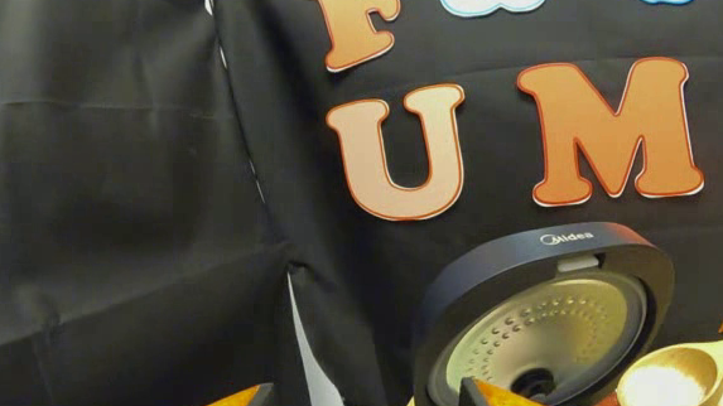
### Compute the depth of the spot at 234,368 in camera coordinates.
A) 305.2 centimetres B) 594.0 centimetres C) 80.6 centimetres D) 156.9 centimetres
C

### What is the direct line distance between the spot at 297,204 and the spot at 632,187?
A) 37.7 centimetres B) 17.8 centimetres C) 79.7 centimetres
C

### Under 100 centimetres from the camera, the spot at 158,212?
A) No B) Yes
B

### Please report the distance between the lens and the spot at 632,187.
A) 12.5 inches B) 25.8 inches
B

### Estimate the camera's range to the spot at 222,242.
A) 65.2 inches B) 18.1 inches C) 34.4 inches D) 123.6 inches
C

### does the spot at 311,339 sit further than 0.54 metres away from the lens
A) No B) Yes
B

